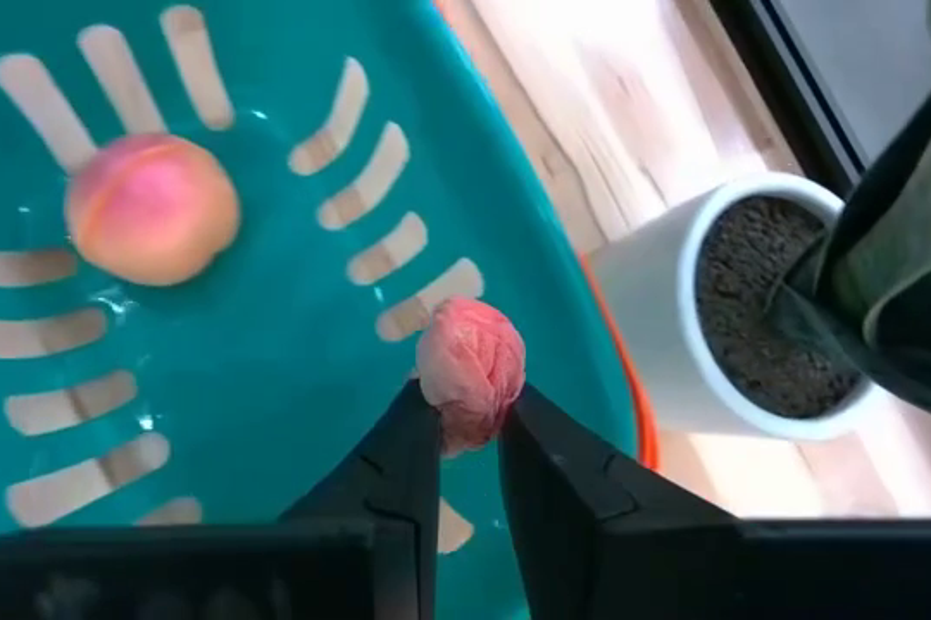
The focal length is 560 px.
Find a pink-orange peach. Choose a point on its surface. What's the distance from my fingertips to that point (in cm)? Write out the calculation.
Where the fingertips would meet: at (469, 405), depth ~ 10.9 cm
Pink-orange peach: at (150, 209), depth ~ 17.9 cm
Ahead = object depth - fingertip depth = 17.9 - 10.9 = 7.0 cm
Right of the fingertips ~ -9.5 cm
Down from the fingertips ~ -5.1 cm
Total distance = sqrt(ahead**2 + right**2 + down**2) = sqrt(7.0**2 + (-9.5)**2 + (-5.1)**2) = 12.9 cm
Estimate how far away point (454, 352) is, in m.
0.10
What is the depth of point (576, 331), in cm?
16.0
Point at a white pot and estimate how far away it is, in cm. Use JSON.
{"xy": [740, 310], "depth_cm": 19.0}
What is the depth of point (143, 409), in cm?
20.2
